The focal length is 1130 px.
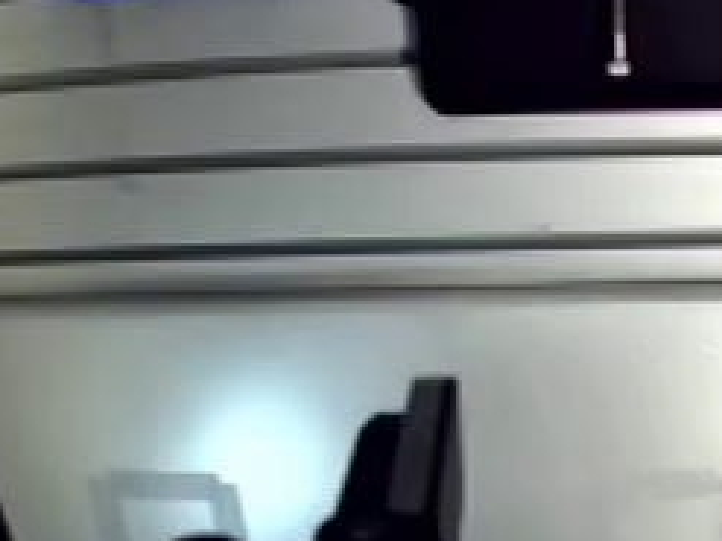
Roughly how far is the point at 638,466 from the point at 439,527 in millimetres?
504

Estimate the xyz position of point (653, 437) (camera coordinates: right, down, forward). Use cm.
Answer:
(16.0, 9.3, 60.1)

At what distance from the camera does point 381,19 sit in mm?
538

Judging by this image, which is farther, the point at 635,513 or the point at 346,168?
the point at 635,513

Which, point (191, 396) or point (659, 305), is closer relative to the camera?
point (659, 305)

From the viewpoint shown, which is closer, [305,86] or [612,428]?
[305,86]

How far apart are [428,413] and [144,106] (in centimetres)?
45.1

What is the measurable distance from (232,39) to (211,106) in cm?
3.7

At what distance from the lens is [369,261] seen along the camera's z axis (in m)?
0.594

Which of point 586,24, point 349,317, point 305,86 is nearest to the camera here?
point 586,24

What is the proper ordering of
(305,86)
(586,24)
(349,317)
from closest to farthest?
1. (586,24)
2. (305,86)
3. (349,317)

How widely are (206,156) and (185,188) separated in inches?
0.83

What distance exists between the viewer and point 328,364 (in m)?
0.609

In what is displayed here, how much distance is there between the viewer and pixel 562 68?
0.525 meters

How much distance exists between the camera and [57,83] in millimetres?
579

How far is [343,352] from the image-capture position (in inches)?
23.79

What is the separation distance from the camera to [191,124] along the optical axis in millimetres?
574

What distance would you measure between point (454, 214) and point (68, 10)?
22.8 cm

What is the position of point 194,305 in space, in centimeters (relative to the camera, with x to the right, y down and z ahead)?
(-9.1, 1.9, 60.8)

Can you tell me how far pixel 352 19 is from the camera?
541 mm

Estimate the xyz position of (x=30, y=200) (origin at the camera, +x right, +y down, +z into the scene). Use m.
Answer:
(-0.185, -0.038, 0.606)

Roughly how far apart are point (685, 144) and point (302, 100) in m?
0.194

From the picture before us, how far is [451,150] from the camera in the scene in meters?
0.564
